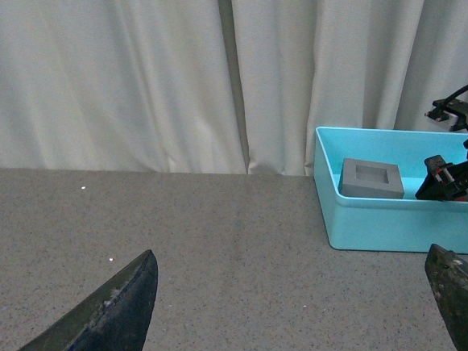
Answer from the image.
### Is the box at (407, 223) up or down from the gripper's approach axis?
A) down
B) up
A)

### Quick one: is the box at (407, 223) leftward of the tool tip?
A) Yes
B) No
B)

